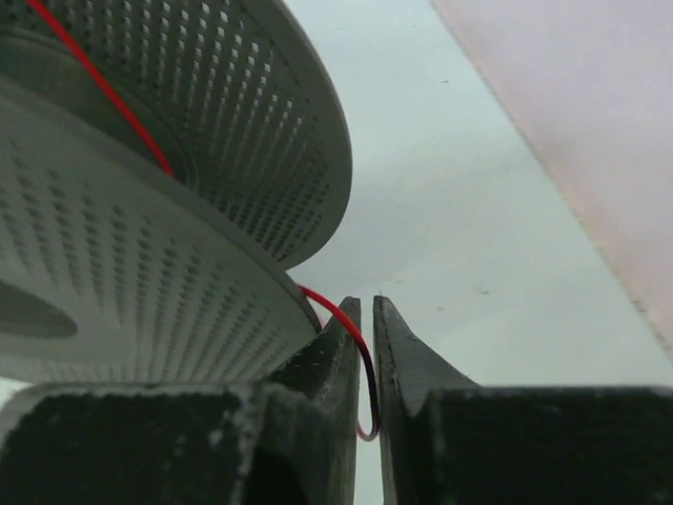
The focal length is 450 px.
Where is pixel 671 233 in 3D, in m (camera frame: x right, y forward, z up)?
(0.371, 0.472, 0.022)

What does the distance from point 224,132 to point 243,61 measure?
0.028m

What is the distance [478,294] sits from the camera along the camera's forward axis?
444 mm

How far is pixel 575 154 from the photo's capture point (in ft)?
1.775

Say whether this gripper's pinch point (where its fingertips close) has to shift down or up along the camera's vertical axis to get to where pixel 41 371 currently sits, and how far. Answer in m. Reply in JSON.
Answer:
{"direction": "down", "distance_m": 0.025}

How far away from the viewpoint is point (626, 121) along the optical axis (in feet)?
1.576

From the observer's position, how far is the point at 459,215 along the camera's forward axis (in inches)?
18.95

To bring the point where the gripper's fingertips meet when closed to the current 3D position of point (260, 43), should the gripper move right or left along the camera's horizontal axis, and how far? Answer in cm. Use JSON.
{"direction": "left", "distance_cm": 3.0}

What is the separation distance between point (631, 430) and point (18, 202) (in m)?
0.097

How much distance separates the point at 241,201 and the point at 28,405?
14.3cm

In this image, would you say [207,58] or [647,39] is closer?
[207,58]

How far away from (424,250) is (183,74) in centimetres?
34.6

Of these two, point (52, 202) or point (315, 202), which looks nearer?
point (52, 202)

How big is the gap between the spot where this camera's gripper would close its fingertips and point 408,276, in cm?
28.4

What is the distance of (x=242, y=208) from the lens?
0.581 ft

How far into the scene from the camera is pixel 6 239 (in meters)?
0.095

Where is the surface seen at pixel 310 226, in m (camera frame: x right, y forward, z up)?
(-0.010, 0.182, 0.010)

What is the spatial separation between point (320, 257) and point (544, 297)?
247 millimetres

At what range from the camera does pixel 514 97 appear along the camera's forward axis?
0.590m

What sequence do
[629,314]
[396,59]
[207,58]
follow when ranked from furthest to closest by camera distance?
[396,59] > [629,314] > [207,58]

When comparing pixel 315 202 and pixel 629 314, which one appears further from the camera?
pixel 629 314

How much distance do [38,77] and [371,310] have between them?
30.7 cm

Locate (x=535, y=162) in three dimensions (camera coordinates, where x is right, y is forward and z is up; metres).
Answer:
(0.256, 0.562, 0.115)

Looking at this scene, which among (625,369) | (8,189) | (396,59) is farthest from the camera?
(396,59)

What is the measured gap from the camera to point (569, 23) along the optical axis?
19.79 inches

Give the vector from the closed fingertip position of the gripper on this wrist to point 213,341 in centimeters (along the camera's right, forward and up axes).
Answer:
(-4.4, -1.9, -0.7)

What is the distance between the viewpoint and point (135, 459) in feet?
0.105
